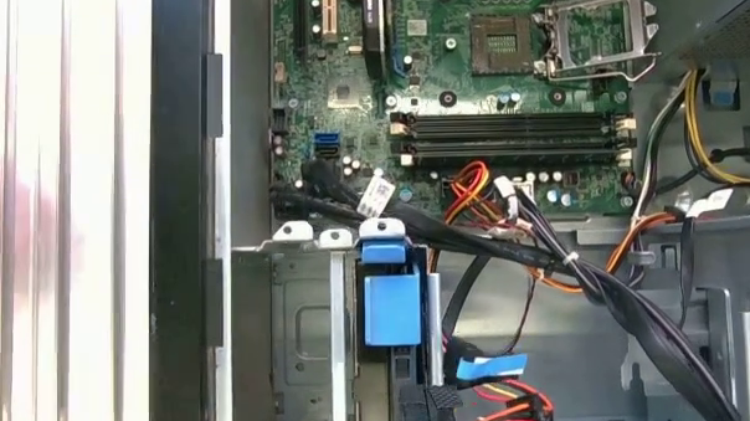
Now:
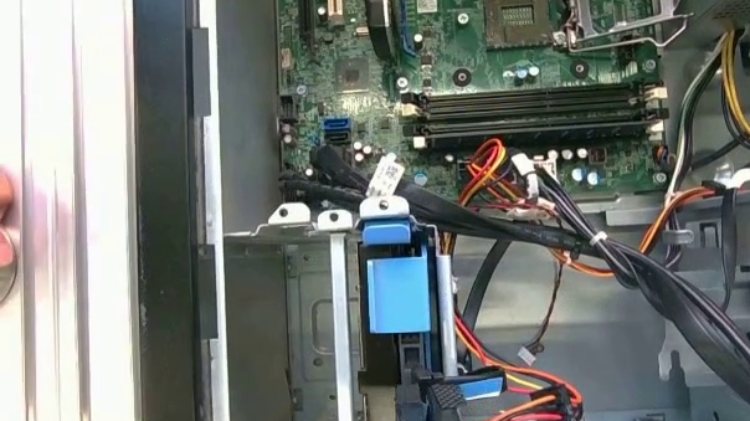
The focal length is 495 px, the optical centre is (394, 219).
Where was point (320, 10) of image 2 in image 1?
[315, 28]
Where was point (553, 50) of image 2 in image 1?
[533, 78]
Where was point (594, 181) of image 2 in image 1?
[567, 203]
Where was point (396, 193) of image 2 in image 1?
[387, 210]
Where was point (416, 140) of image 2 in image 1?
[403, 158]
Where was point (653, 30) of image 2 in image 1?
[625, 65]
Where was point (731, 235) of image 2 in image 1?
[689, 258]
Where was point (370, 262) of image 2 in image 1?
[367, 279]
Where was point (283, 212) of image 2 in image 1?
[287, 230]
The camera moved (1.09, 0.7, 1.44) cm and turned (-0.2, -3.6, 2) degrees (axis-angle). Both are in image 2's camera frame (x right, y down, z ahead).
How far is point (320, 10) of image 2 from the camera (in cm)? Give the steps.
In image 1: (315, 28)
Lens distortion: small
With the camera's turn undone = (315, 28) rotated by (0.2, 3.6, -2) degrees = (340, 30)
Disparity in x = 340 - 320 = 20 px
Pixels from centre = 340 - 394 = -54 px
Depth = (focal length · move right - pixels from centre · move ahead) / disparity = (495 · 1.09 - (-54) · 1.44) / 20 = (539.55 - (-77.76)) / 20 = 617.31 / 20 = 30.9 cm
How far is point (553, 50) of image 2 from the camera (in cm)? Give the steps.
In image 1: (533, 78)
Lens distortion: small
With the camera's turn undone = (533, 78) rotated by (0.2, 3.6, -2) degrees = (562, 68)
Disparity in y = 68 - 50 = 18 px
Pixels from centre = 68 - 219 = -151 px
Depth = (focal length · move down - pixels from centre · move ahead) / disparity = (495 · 0.7 - (-151) · 1.44) / 18 = (346.5 - (-217.44)) / 18 = 563.94 / 18 = 31.3 cm
